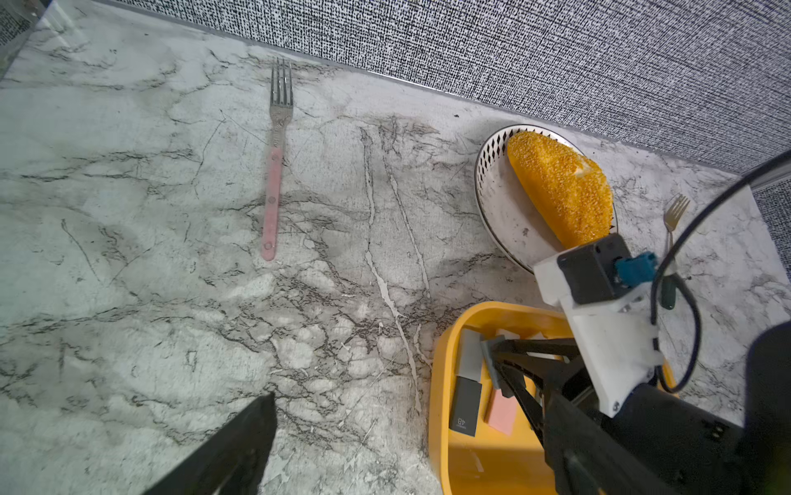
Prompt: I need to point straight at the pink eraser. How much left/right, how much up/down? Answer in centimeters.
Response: 9.5 cm to the right, 16.1 cm down

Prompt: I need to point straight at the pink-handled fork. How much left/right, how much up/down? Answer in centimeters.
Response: 13.2 cm to the left, 2.2 cm up

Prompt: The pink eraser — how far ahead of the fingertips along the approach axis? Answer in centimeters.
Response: 11.0 cm

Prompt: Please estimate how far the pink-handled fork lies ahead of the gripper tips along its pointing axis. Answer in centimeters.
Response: 22.1 cm

